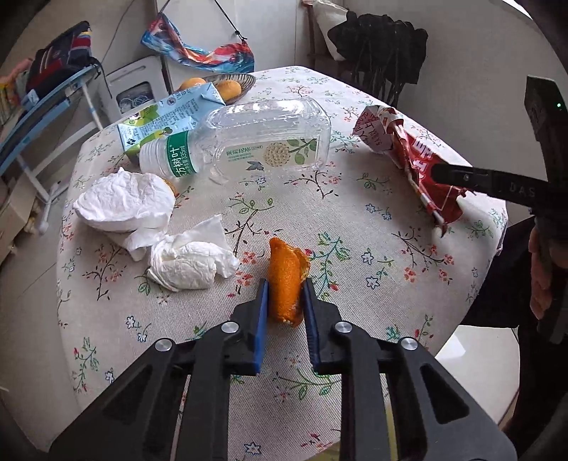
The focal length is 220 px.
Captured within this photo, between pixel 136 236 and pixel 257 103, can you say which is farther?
pixel 257 103

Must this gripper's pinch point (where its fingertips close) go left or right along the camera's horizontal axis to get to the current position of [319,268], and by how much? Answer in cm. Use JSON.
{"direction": "right", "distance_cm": 2.4}

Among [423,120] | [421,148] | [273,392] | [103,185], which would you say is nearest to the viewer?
[273,392]

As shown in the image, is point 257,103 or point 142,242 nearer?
point 142,242

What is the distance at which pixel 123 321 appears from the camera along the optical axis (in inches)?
4.45

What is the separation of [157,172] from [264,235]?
0.344 ft

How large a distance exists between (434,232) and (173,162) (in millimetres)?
224

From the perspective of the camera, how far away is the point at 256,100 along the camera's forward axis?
0.287 m

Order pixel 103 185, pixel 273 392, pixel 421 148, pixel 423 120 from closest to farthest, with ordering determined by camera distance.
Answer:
pixel 273 392
pixel 103 185
pixel 421 148
pixel 423 120

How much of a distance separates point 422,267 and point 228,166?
0.167 meters

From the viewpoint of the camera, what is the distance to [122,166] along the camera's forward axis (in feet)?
0.682

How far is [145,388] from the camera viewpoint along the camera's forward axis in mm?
47

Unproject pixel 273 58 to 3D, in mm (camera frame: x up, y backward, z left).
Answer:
(1069, -1054, 56)

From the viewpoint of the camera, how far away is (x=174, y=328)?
0.115 meters

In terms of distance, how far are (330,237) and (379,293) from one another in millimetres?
53

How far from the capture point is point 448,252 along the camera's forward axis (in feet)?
0.464

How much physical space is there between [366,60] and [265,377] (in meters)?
1.315

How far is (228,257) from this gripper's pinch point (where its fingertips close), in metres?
0.038

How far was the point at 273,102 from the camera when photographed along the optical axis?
0.160 metres

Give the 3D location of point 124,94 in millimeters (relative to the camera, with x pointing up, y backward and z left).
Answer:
(701, -739, 819)

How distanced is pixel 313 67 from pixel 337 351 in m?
1.636

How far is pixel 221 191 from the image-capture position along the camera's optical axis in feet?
0.594

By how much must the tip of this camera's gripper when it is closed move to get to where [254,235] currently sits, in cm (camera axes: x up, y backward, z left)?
(3.1, -2.5, 2.0)

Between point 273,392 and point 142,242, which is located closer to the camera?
point 273,392

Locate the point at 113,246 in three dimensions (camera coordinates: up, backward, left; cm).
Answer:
(-1.3, -14.7, 14.5)

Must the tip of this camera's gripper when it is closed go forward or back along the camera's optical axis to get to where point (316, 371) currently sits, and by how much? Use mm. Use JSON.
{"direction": "back", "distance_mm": 65}

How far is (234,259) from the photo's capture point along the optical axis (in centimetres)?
13.4
